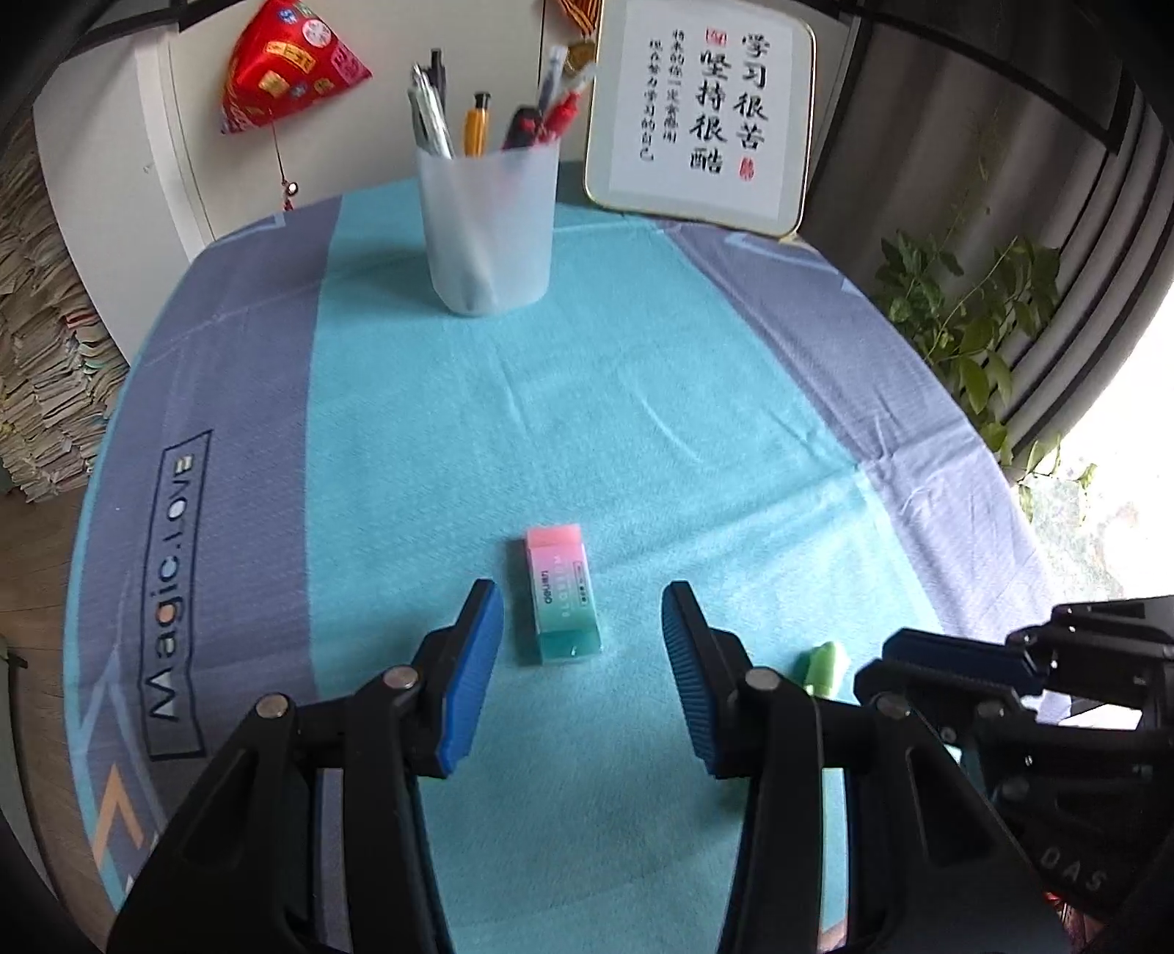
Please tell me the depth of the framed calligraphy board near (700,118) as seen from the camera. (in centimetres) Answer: About 27.5 centimeters.
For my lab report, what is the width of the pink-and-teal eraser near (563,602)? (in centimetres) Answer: About 2.0 centimeters.
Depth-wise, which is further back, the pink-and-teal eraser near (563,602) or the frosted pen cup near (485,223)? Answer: The frosted pen cup.
